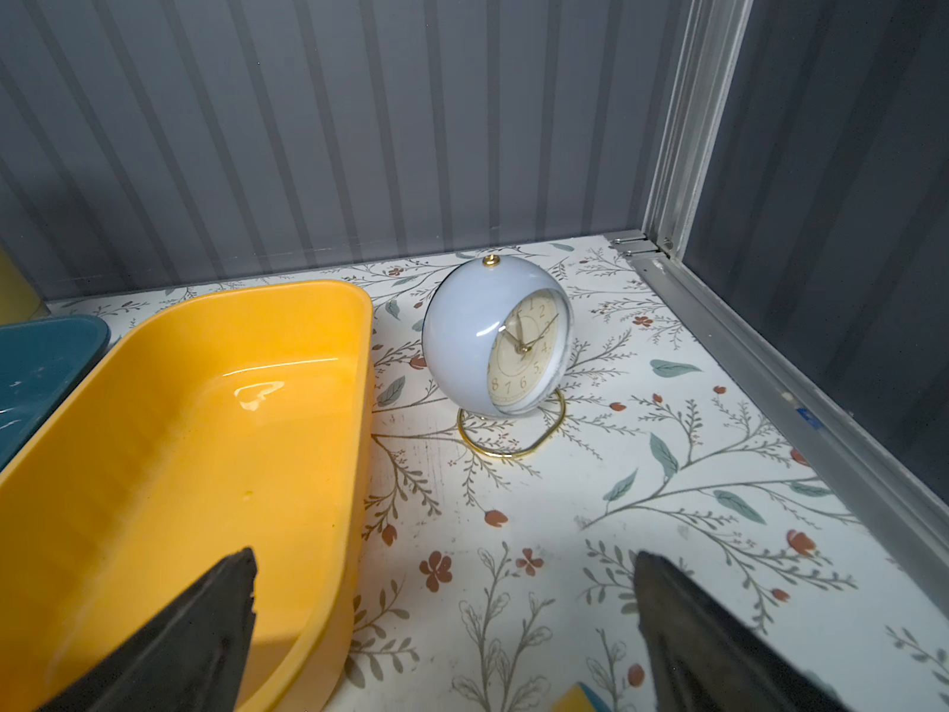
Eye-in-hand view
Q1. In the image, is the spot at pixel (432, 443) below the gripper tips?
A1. Nope

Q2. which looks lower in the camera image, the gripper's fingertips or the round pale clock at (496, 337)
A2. The gripper's fingertips

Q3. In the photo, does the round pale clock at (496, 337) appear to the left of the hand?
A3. Nope

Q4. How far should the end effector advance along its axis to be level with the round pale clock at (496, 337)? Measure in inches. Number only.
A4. 4.8

